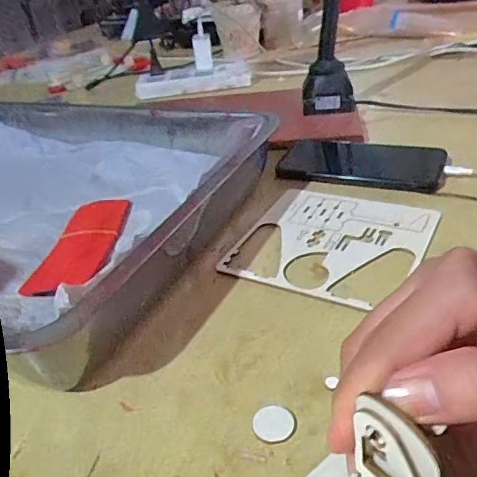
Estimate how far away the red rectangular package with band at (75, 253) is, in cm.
42.7
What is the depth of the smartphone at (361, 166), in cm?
50.1
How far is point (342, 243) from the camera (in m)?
0.40
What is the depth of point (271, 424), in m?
0.26
